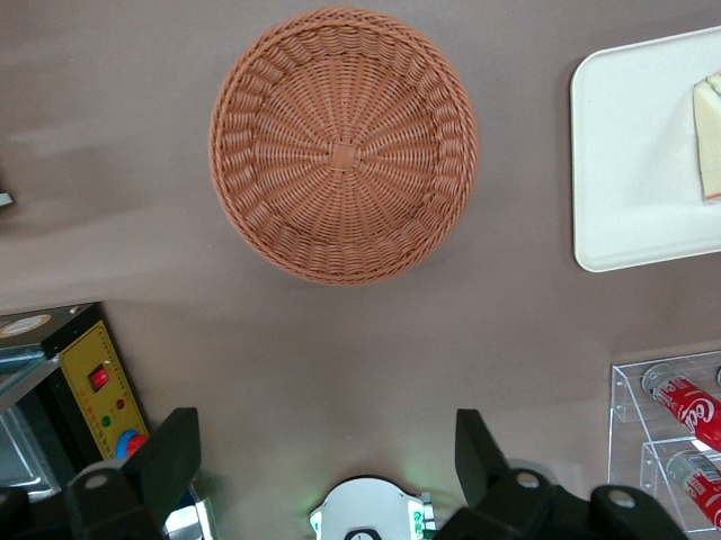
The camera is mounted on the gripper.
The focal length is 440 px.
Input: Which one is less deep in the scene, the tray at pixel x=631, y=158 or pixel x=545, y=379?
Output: the tray at pixel x=631, y=158
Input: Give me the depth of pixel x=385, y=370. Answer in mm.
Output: 635 millimetres
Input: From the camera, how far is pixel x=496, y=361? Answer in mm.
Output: 630 millimetres
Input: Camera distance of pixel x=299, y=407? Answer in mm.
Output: 659 millimetres
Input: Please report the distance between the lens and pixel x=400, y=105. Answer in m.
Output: 0.494 metres
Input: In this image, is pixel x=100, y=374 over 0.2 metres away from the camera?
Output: yes
